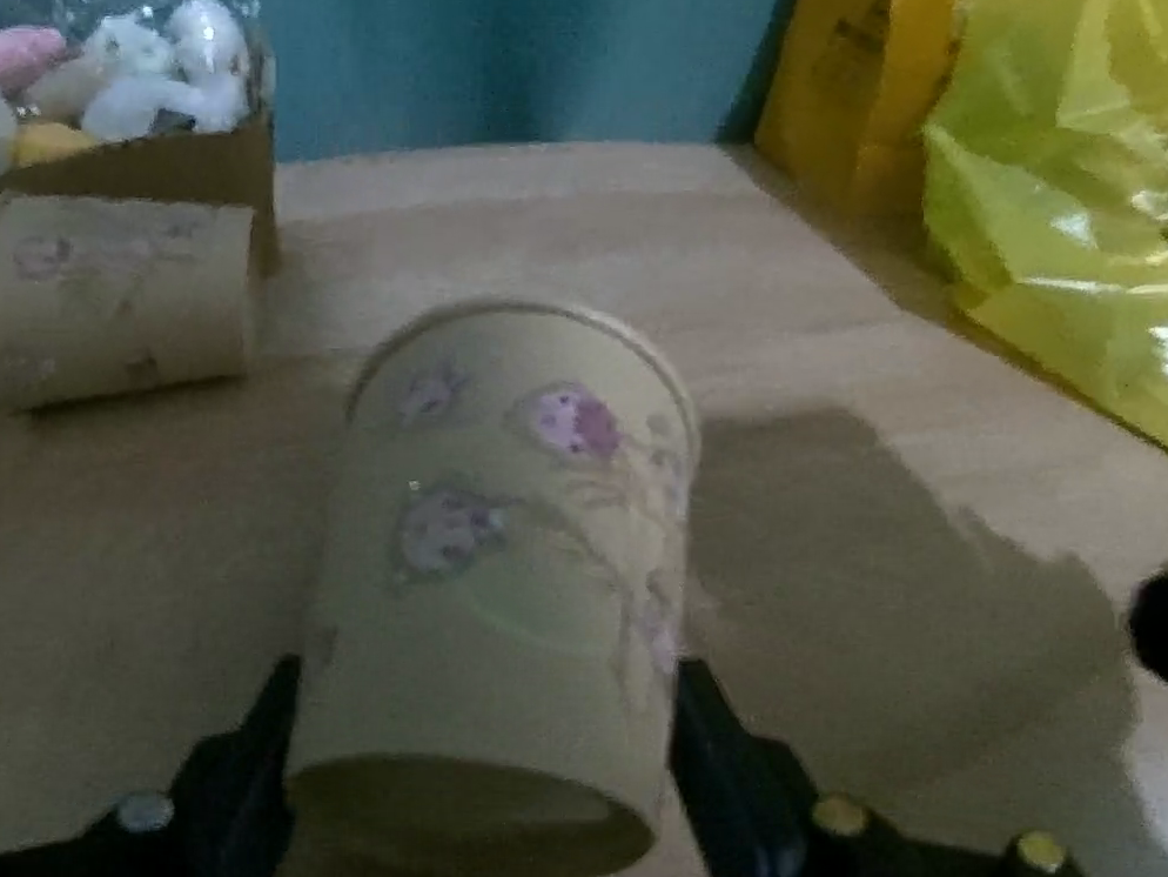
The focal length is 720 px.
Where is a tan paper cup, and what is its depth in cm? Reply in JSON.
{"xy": [494, 629], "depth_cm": 8.9}
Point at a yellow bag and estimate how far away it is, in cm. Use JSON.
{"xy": [866, 57], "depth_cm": 27.0}
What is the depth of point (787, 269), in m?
0.28
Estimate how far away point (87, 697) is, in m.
0.14
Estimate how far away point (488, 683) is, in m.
0.09
